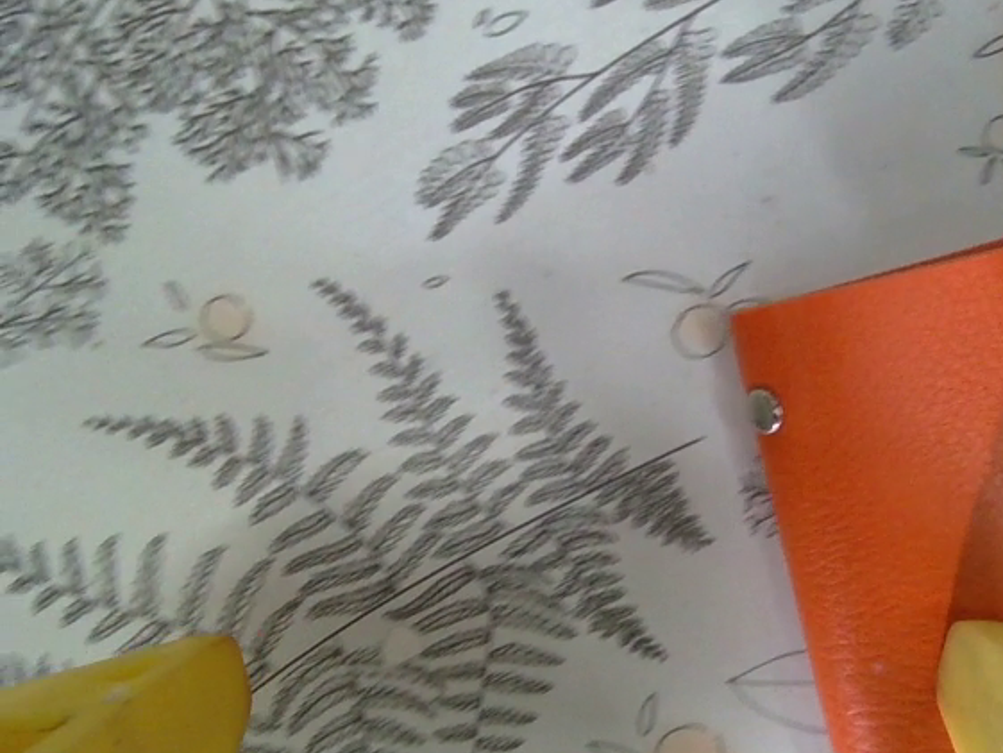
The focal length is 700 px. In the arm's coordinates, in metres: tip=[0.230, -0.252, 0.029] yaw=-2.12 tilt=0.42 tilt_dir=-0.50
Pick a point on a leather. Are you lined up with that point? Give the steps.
Leather: pixel (932, 498)
Where the gripper would land: (593, 625)
Gap right in the picture ~ 0.045 m
Gap up in the picture ~ 0.023 m
Picture right, in the arm's axes = (cos(yaw), sin(yaw)) = (cos(-2.12), sin(-2.12)) = (-0.522, -0.853)
Picture up, in the arm's axes = (-sin(yaw), cos(yaw)) = (0.853, -0.522)
Move = gap right * picture right + gap up * picture up = 0.045 * (-0.522, -0.853) + 0.023 * (0.853, -0.522) = (-0.004, -0.050) m
New position = tip + move = (0.230, -0.252) + (-0.004, -0.050) = (0.226, -0.302) m
Length of the move = sqrt((-0.004)**2 + (-0.050)**2) = 0.050 m
Lined up (within 0.02 m)? 0.050 >= 0.02, so no
